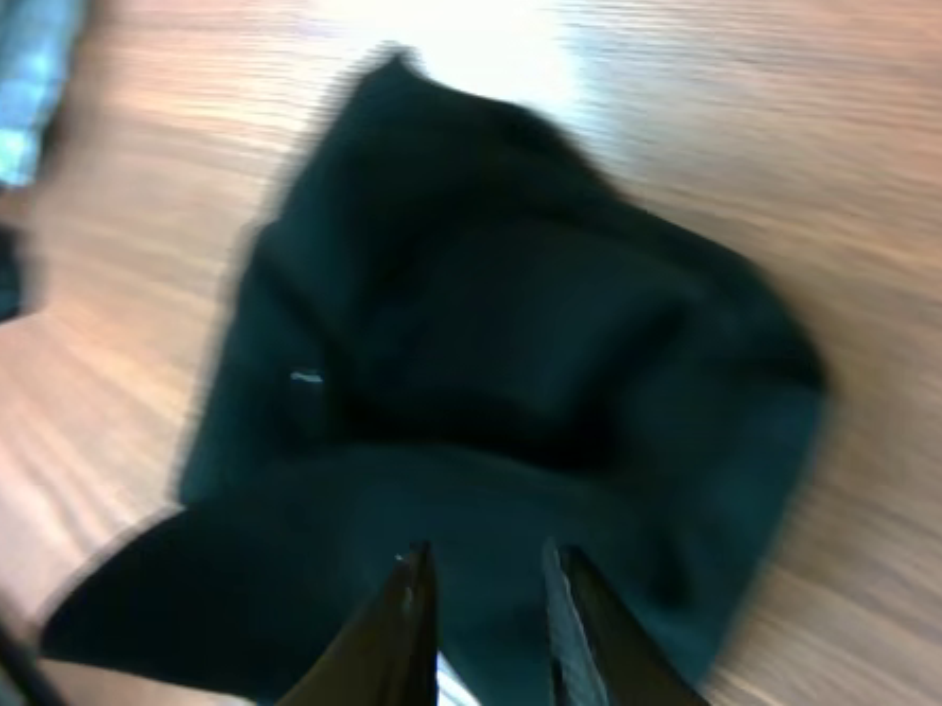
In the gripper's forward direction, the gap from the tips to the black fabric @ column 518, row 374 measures 10.1 centimeters.
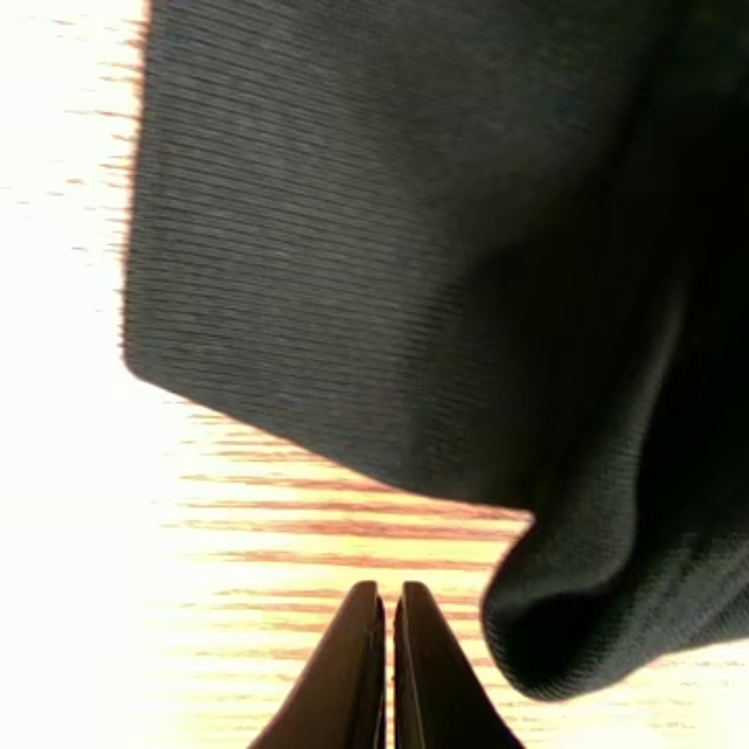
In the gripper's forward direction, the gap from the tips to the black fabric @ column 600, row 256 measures 1.9 centimeters.
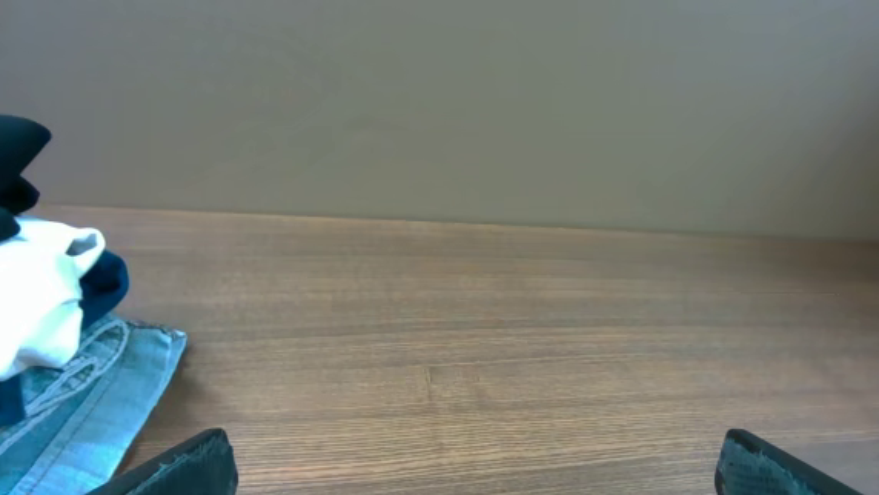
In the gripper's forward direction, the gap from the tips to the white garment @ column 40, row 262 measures 13.7 centimeters.
